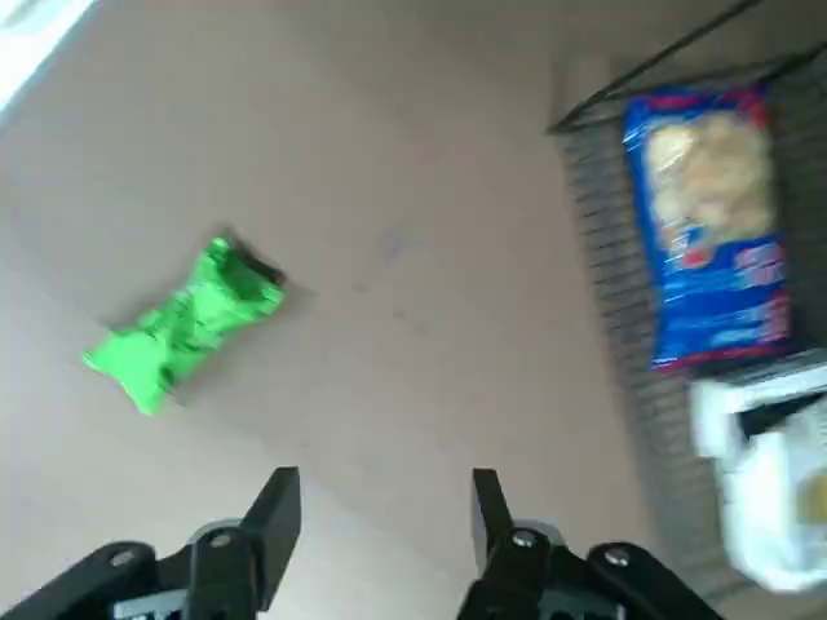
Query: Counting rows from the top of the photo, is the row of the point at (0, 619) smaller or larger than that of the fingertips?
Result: The row number is larger for the point at (0, 619).
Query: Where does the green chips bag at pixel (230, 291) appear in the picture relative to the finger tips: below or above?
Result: The green chips bag at pixel (230, 291) appears above the finger tips in the picture.
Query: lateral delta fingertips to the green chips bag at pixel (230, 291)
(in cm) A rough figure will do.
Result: Roughly 11 centimetres left.
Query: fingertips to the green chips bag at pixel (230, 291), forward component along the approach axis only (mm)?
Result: Around 179 millimetres to go.
